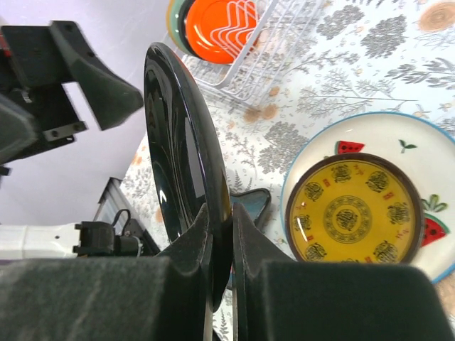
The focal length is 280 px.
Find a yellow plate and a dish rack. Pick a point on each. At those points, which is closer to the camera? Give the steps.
Yellow plate: at (354, 209), depth ≈ 31.7 cm
Dish rack: at (285, 21), depth ≈ 52.4 cm
Comparison: 31.7 < 52.4
Answer: yellow plate
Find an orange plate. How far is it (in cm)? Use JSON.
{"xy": [207, 14], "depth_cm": 54.6}
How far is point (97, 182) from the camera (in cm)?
85.4
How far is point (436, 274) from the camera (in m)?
0.245
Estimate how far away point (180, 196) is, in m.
0.202
